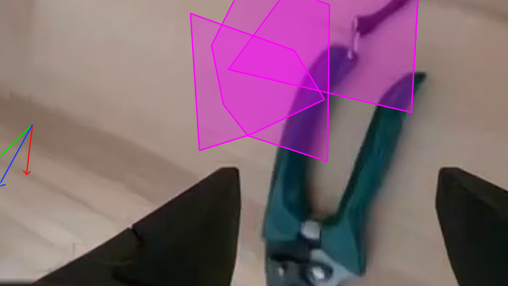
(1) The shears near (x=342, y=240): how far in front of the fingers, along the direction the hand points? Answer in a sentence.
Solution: The forward distance from the fingertips along the gripper's axis to the shears near (x=342, y=240) is 8.0 centimeters.
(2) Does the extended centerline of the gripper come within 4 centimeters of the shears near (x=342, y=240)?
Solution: nope
